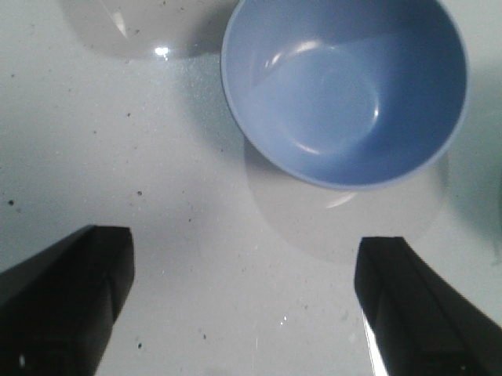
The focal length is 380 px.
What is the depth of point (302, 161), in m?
0.252
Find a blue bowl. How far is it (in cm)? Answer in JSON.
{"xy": [346, 90], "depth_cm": 26.3}
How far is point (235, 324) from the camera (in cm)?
23.2
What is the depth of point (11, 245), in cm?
23.5
